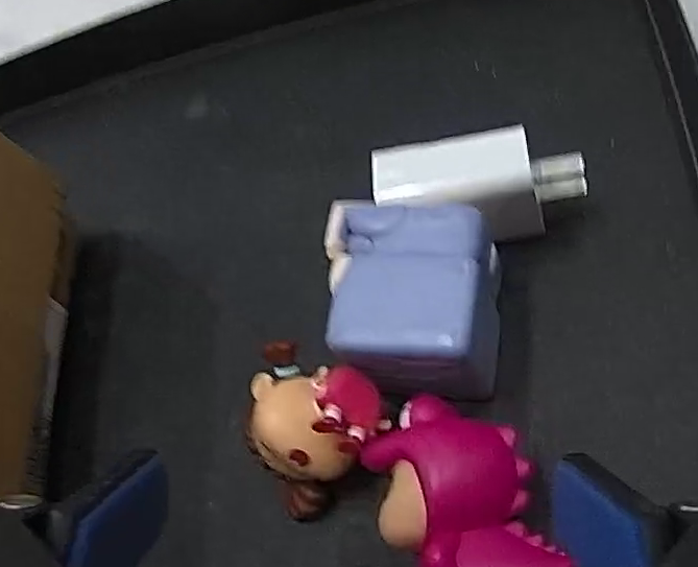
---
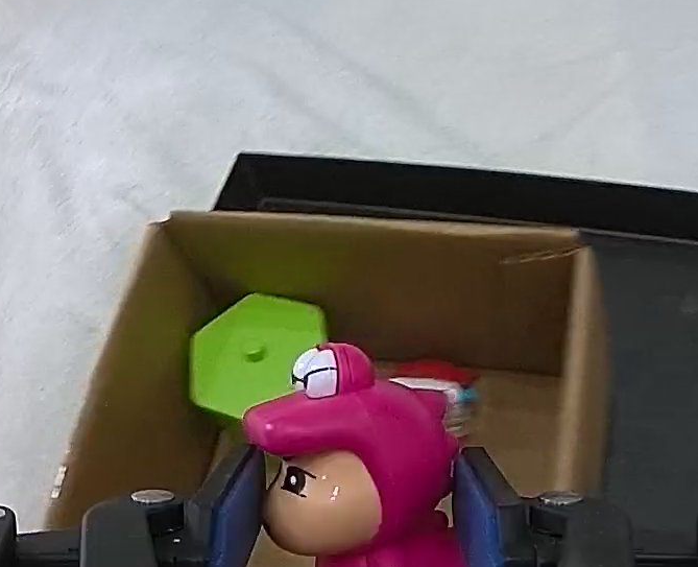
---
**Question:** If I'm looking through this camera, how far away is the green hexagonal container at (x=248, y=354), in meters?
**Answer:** I'd say 0.275 meters.

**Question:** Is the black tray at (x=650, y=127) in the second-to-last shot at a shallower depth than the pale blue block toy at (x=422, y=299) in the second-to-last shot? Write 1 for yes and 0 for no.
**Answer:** 0

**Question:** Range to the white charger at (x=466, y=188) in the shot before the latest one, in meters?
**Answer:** About 0.209 meters.

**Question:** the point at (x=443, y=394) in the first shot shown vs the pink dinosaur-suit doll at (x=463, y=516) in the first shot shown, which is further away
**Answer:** the point at (x=443, y=394) in the first shot shown

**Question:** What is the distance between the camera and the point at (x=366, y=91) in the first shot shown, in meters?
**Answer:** About 0.279 meters.

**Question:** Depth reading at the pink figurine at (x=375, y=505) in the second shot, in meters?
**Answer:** The camera is 0.123 meters from the pink figurine at (x=375, y=505) in the second shot.

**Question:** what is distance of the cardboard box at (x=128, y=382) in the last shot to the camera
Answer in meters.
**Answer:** 0.251 meters.

